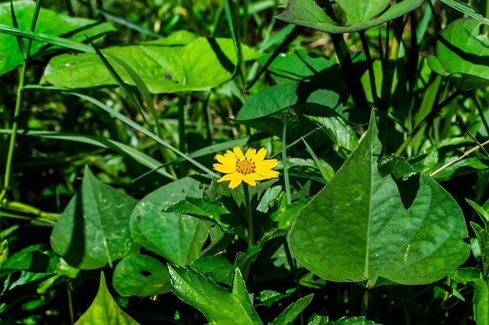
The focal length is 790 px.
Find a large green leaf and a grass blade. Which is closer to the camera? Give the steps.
Large green leaf: at (153, 65), depth ≈ 37.9 cm
Grass blade: at (129, 124), depth ≈ 33.4 cm
Depths: 33.4 < 37.9
Closer to the camera: grass blade
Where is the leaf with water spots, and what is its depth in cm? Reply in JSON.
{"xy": [380, 226], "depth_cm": 27.7}
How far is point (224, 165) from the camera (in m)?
0.273
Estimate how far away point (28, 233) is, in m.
0.367
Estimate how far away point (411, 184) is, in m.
0.279
